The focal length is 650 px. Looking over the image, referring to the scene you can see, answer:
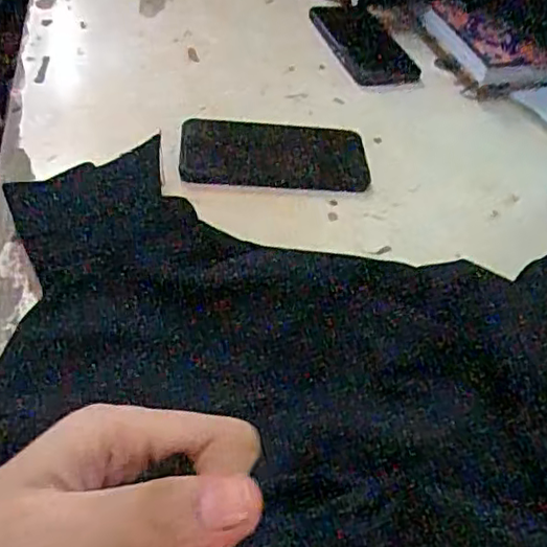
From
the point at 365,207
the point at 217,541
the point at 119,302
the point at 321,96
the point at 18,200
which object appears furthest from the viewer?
the point at 321,96

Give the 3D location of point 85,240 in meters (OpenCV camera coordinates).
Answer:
(-0.130, -0.023, 0.451)

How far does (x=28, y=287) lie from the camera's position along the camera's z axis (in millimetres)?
461

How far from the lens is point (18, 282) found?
459 mm

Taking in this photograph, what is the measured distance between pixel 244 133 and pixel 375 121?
149 millimetres

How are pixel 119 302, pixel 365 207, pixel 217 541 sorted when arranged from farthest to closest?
pixel 365 207, pixel 119 302, pixel 217 541

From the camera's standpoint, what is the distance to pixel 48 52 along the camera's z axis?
0.648 meters

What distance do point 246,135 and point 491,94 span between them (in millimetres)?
283

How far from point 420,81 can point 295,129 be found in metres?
0.185

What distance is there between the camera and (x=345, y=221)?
537mm

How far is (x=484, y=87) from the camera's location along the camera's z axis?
0.683m

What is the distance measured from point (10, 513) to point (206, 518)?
0.176 ft

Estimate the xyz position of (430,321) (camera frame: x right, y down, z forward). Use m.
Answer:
(0.097, 0.029, 0.406)

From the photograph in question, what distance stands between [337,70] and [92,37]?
0.863ft

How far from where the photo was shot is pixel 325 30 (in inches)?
28.91

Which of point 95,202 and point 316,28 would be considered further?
point 316,28

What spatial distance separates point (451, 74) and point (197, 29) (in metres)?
0.284

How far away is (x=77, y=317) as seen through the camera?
16.53 inches

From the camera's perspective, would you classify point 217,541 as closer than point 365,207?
Yes

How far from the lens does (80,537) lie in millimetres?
170

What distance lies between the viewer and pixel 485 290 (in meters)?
0.413

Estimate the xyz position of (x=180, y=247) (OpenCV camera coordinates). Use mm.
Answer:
(-64, -18, 452)

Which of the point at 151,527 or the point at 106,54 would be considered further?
the point at 106,54
